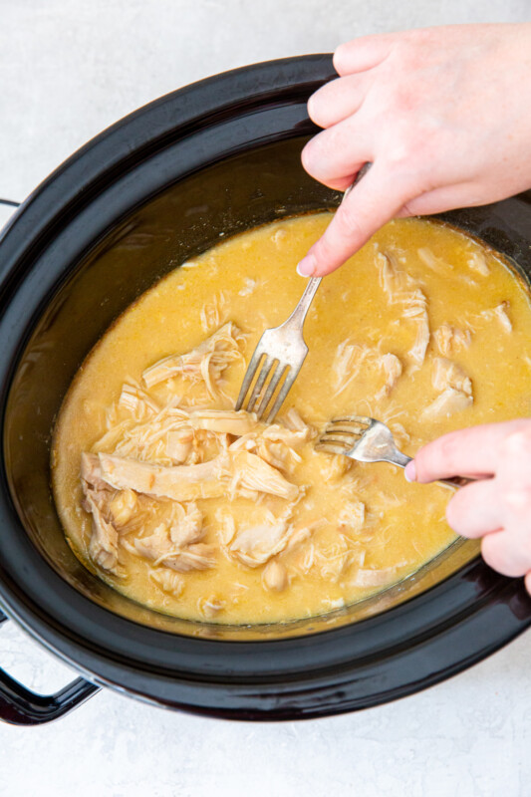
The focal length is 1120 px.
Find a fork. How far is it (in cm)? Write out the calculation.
Location: (282, 351)
Edge pixels: (254, 410), (366, 163)
Size in pixels = √((366 - 254)² + (410 - 163)²) = 271 px
Physical size ≈ 13.6 cm
Distance = focal length · physical size / size in pixels = 1120 · 13.6 / 271 = 56.2 cm
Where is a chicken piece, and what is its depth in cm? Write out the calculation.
Location: (197, 477)
Edge pixels: (102, 473), (297, 487)
Size in pixels = √((297 - 102)² + (487 - 473)²) = 196 px
Physical size ≈ 9.7 cm
Distance = focal length · physical size / size in pixels = 1120 · 9.7 / 196 = 55.4 cm
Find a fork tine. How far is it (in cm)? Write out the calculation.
Location: (249, 376)
Edge pixels: (237, 408), (258, 347)
Size in pixels = √((258 - 237)² + (408 - 347)²) = 65 px
Physical size ≈ 3.3 cm
Distance = focal length · physical size / size in pixels = 1120 · 3.3 / 65 = 56.9 cm
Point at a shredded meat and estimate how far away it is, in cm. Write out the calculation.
Location: (407, 301)
Edge pixels: (386, 252), (423, 361)
Size in pixels = √((423 - 386)² + (361 - 252)²) = 115 px
Physical size ≈ 6.0 cm
Distance = focal length · physical size / size in pixels = 1120 · 6.0 / 115 = 58.4 cm
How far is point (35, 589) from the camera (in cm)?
50.1
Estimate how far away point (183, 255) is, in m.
0.605
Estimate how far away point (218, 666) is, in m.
0.491
